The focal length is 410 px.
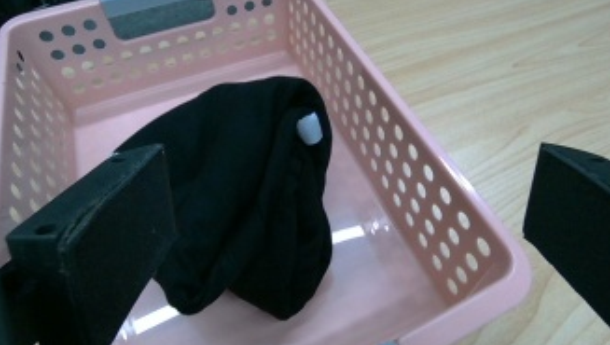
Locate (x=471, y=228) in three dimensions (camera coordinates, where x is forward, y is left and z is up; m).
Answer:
(0.185, -0.077, -0.026)

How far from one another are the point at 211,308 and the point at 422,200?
13.5 cm

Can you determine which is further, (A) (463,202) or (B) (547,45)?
(B) (547,45)

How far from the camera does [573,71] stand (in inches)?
13.60

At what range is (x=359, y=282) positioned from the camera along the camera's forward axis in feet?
0.799

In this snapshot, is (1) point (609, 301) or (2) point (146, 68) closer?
(1) point (609, 301)

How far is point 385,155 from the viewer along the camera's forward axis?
24.8 centimetres

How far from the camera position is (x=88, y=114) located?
0.335m

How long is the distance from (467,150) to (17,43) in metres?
0.326

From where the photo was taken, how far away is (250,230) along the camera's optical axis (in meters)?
0.192

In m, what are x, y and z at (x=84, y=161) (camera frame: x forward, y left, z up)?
(0.306, 0.164, 0.008)

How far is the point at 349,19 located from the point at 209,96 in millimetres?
195

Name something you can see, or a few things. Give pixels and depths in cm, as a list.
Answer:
- pink perforated basket (407, 179): 22.9 cm
- crumpled black cloth (249, 189): 19.2 cm

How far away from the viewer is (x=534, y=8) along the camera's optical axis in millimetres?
404

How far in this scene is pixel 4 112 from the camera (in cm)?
22.9

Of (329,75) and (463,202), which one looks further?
(329,75)

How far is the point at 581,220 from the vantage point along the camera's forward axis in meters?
0.078
